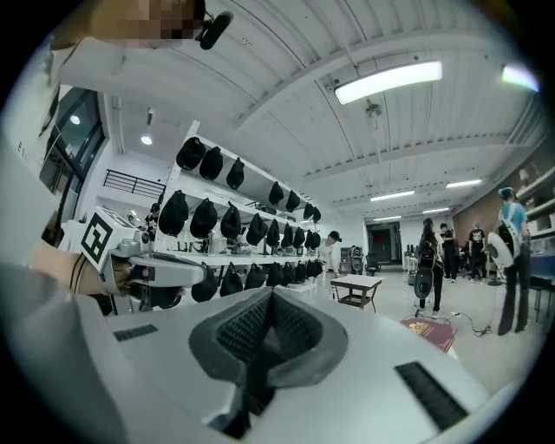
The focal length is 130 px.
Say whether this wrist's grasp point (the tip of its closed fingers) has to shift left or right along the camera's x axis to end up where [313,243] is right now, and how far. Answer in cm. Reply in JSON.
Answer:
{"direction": "right", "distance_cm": 53.3}

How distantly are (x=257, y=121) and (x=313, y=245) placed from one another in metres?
2.016

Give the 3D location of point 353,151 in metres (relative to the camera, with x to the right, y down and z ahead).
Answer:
(1.456, -1.353, 2.079)

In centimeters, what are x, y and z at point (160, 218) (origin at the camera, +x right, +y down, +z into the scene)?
(-61.6, -2.2, 56.8)

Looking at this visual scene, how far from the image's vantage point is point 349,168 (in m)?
2.343

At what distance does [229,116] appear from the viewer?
1.544 meters

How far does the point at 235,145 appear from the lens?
84.07 inches

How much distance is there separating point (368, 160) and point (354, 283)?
2232 mm

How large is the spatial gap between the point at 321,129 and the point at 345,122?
38.5 centimetres

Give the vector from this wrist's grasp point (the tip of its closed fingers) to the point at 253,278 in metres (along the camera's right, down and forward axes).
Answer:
(-0.168, 0.383, 0.864)

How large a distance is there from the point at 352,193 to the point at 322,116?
2.916 m

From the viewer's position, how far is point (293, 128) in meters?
1.775

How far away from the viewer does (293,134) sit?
1.898m

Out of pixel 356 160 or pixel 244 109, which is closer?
pixel 244 109

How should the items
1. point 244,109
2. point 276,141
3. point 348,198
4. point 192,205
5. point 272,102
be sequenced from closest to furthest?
point 192,205, point 272,102, point 244,109, point 276,141, point 348,198

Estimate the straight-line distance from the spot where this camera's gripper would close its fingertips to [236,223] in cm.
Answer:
83.6

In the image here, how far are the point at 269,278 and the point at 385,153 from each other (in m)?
2.906

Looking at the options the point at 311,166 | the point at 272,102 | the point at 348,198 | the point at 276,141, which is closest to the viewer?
the point at 272,102

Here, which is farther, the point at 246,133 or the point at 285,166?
the point at 285,166

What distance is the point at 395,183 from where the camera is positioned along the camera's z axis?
9.120ft

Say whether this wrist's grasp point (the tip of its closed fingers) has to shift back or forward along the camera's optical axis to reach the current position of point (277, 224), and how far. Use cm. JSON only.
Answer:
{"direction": "forward", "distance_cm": 119.4}

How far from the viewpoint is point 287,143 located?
2091 millimetres

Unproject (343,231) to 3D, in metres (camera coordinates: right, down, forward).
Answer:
(2.657, 0.318, 4.797)

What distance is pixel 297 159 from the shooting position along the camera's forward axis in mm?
2520

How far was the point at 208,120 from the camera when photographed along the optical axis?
156.7 cm

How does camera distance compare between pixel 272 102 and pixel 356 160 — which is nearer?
pixel 272 102

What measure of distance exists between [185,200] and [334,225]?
17.084 ft
